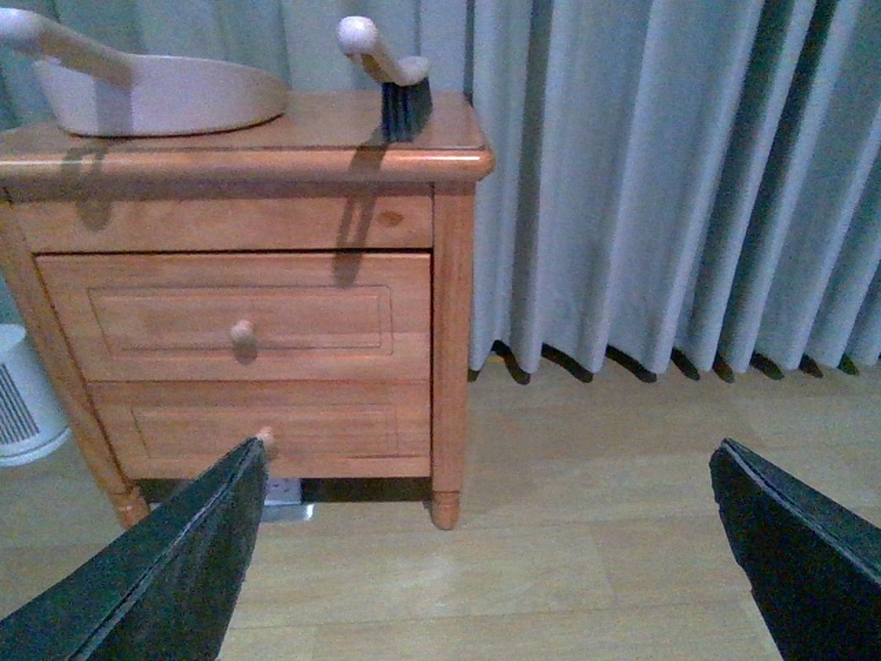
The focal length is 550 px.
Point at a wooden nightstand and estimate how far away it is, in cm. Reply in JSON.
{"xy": [218, 288], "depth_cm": 52.8}
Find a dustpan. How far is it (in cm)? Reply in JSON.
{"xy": [105, 92], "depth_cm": 48.3}
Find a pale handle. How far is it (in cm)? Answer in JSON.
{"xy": [362, 44], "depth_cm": 39.1}
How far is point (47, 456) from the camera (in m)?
0.836
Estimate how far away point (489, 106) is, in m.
0.770
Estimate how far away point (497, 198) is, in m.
0.841
